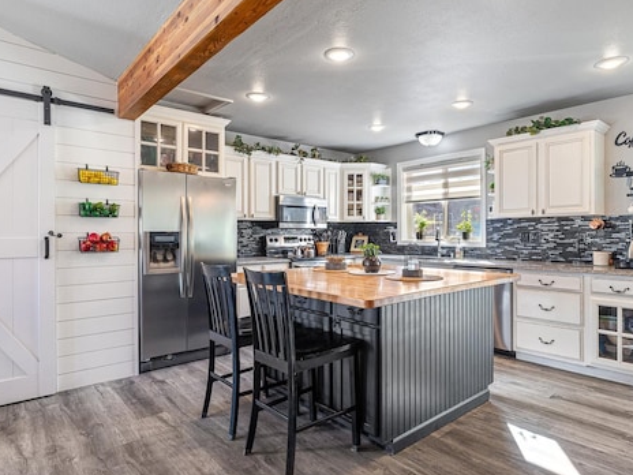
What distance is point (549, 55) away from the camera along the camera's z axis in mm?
2959

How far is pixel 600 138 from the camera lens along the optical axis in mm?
3878

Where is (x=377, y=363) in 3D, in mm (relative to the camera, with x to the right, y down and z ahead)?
(330, 682, 2276)

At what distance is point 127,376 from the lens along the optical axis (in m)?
3.67

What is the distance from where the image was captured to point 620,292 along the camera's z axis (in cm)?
331

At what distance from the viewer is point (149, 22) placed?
2.63 metres

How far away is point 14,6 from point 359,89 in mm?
2481

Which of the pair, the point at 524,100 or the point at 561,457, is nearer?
the point at 561,457

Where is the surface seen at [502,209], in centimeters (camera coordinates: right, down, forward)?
(200, -30, 447)

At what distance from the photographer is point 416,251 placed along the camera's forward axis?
5.77 metres

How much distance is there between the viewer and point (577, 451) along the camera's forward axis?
2288mm

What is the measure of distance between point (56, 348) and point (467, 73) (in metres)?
3.86

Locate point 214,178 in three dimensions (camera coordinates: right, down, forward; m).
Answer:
(-0.98, -0.57, 4.14)

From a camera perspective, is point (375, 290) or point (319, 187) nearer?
point (375, 290)

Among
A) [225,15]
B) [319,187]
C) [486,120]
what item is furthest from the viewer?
[319,187]

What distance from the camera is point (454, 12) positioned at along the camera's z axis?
2.40 metres

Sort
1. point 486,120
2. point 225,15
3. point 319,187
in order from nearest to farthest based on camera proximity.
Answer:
point 225,15 → point 486,120 → point 319,187

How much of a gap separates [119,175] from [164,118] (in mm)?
715

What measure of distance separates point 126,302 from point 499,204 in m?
3.80

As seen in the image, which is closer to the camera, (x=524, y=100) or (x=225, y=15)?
(x=225, y=15)

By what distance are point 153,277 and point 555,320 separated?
3.56 m

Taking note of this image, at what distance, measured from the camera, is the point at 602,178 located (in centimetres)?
391

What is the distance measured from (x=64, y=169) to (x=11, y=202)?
0.43 metres
